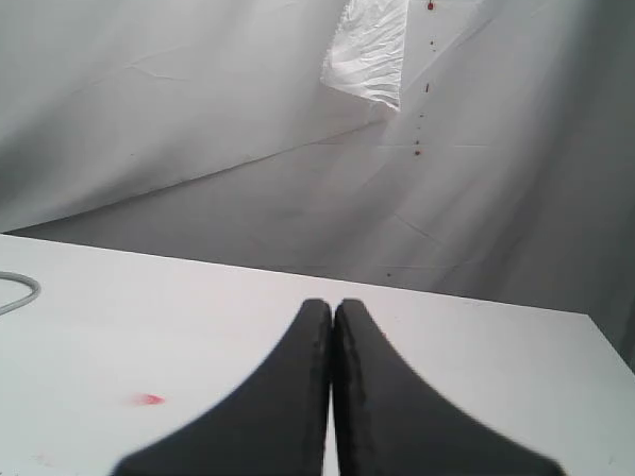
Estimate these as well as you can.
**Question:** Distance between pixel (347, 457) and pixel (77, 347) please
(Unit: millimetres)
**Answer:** 496 mm

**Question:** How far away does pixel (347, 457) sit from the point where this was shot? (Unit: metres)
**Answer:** 0.080 m

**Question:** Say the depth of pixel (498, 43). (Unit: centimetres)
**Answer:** 85.8 cm

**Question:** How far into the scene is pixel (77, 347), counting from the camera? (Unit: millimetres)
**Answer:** 512 mm

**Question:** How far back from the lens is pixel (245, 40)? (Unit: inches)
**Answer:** 34.0 in

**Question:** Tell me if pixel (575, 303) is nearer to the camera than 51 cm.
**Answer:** No

